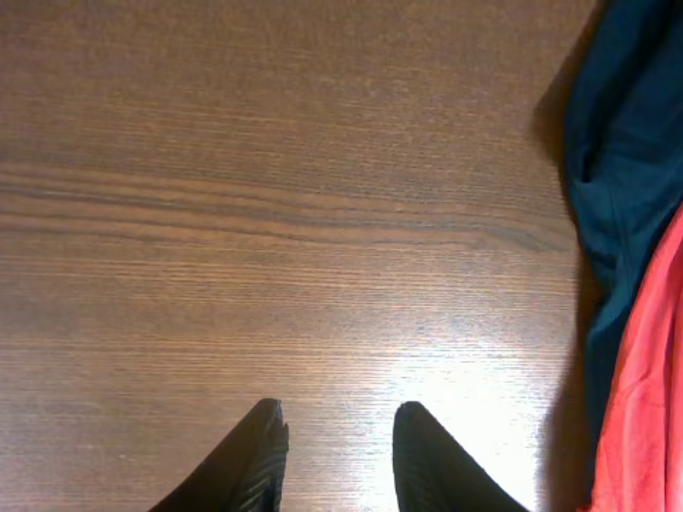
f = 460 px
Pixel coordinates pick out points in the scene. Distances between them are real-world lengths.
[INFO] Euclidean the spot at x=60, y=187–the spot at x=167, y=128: 6.8 centimeters
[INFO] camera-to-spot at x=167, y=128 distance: 25.8 centimeters
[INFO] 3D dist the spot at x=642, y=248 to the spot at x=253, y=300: 24.5 centimeters
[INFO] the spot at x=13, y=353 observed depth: 26.6 centimeters
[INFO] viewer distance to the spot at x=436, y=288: 29.8 centimeters
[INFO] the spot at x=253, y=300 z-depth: 28.2 centimeters
